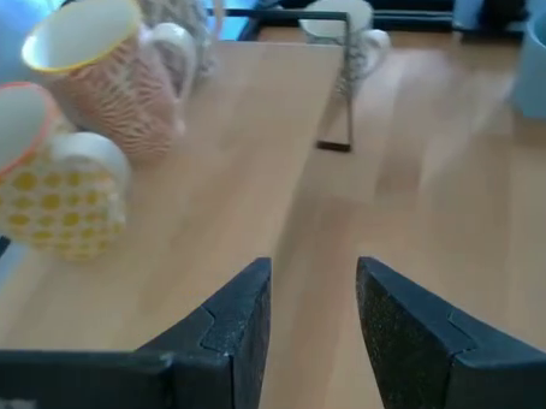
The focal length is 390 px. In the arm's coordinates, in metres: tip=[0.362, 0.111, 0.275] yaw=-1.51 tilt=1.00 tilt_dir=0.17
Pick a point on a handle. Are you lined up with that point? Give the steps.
Handle: at (375, 37)
Going straight down, the gripper lands: below the picture
Error right in the picture: about 0.079 m
Error up in the picture: about 0.384 m
Picture right, in the arm's axes = (cos(yaw), sin(yaw)) = (cos(-1.51), sin(-1.51)) = (0.061, -0.998)
Picture up, in the arm's axes = (-sin(yaw), cos(yaw)) = (0.998, 0.061)
Move = error right * picture right + error up * picture up = 0.079 * (0.061, -0.998) + 0.384 * (0.998, 0.061) = (0.388, -0.055) m
Target = tip + move = (0.362, 0.111) + (0.388, -0.055) = (0.750, 0.056) m
Length of the move = sqrt(0.388^2 + (-0.055)^2) = 0.392 m
Lined up (within 0.02 m)? 0.392 >= 0.02, so no
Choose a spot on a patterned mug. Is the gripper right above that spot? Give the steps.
Patterned mug: at (30, 175)
Going straight down, the gripper lands: below the picture
Error right in the picture: about -0.150 m
Error up in the picture: about 0.086 m
Picture right, in the arm's axes = (cos(yaw), sin(yaw)) = (cos(-1.51), sin(-1.51)) = (0.061, -0.998)
Picture up, in the arm's axes = (-sin(yaw), cos(yaw)) = (0.998, 0.061)
Move = error right * picture right + error up * picture up = -0.150 * (0.061, -0.998) + 0.086 * (0.998, 0.061) = (0.077, 0.155) m
Target = tip + move = (0.362, 0.111) + (0.077, 0.155) = (0.439, 0.266) m
Length of the move = sqrt(0.077^2 + 0.155^2) = 0.173 m
Lined up (within 0.02 m)? 0.173 >= 0.02, so no
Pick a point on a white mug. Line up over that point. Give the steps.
White mug: at (325, 31)
Going straight down, the gripper lands: below the picture
Error right in the picture: about 0.021 m
Error up in the picture: about 0.379 m
Picture right, in the arm's axes = (cos(yaw), sin(yaw)) = (cos(-1.51), sin(-1.51)) = (0.061, -0.998)
Picture up, in the arm's axes = (-sin(yaw), cos(yaw)) = (0.998, 0.061)
Move = error right * picture right + error up * picture up = 0.021 * (0.061, -0.998) + 0.379 * (0.998, 0.061) = (0.380, 0.002) m
Target = tip + move = (0.362, 0.111) + (0.380, 0.002) = (0.742, 0.113) m
Length of the move = sqrt(0.380^2 + 0.002^2) = 0.380 m
Lined up to begin with (within 0.02 m)? 0.380 >= 0.02, so no
